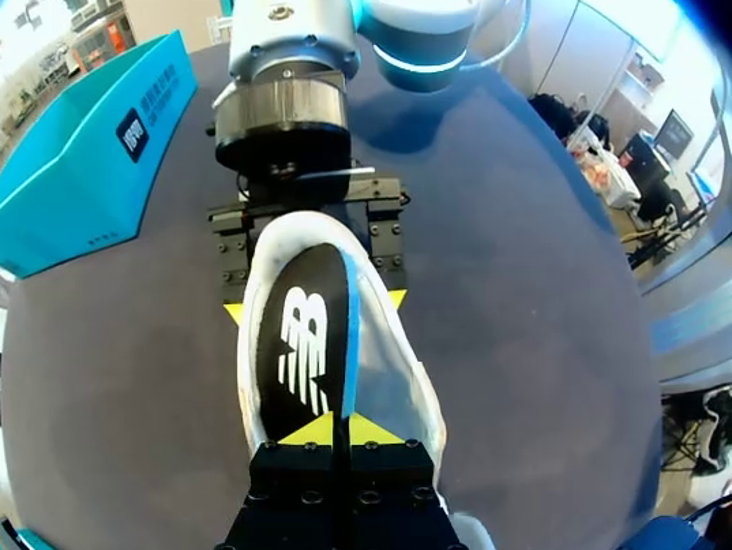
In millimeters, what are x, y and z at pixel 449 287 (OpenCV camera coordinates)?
(73, 10, 247)

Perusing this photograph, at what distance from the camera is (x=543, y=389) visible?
0.214 m

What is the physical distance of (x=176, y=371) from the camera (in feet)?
0.632

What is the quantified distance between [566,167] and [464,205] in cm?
25.6

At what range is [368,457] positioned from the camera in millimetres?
74

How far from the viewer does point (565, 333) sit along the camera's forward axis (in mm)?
239

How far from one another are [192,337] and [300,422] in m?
0.155

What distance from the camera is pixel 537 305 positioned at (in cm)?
24.9

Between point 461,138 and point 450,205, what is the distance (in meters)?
0.133

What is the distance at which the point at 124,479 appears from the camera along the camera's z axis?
0.138 m

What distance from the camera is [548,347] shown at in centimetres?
23.1

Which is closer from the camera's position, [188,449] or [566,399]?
[188,449]

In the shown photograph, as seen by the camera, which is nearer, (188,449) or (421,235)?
(188,449)

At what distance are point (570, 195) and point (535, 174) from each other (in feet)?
0.215

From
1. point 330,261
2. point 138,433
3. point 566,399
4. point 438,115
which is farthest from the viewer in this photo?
point 438,115

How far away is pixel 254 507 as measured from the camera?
0.174ft

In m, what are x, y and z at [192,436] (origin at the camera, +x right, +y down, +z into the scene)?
(-0.136, 0.126, 0.172)

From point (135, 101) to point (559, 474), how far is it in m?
0.603

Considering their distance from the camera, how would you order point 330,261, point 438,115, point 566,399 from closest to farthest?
point 330,261, point 566,399, point 438,115

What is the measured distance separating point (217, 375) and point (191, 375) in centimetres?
2.5

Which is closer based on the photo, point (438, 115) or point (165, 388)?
point (165, 388)

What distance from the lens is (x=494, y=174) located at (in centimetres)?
32.1

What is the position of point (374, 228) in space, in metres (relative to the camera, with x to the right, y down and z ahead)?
(0.005, -0.030, 0.182)
